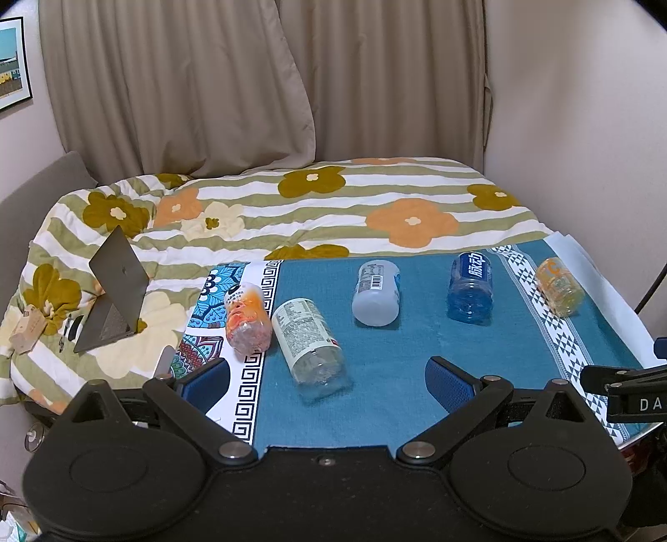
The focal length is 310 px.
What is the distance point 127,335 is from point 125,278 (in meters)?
0.158

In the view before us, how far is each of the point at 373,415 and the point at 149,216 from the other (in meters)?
1.243

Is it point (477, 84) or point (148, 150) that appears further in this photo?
point (148, 150)

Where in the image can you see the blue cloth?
[417, 375]

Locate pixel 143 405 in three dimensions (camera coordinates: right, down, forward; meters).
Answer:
(-0.060, 0.038, 0.083)

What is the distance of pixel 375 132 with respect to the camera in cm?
138.1

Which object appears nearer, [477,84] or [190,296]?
[190,296]

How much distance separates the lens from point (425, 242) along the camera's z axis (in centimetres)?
84.9

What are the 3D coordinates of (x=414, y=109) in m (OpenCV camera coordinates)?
(0.429, -0.885, 1.303)

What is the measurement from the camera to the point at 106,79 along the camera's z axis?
3.043 feet

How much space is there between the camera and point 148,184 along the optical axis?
4.209ft

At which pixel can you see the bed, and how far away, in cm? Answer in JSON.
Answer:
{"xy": [333, 208], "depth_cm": 101.1}

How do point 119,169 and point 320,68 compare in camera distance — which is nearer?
point 320,68

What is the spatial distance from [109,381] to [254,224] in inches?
26.37

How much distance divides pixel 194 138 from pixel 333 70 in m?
0.758

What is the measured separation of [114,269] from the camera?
64.9cm

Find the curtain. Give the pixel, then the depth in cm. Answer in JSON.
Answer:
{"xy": [208, 83], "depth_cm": 110.0}

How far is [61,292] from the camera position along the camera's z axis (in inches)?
28.13

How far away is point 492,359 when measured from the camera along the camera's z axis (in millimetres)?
347

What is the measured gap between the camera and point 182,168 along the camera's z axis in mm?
1441
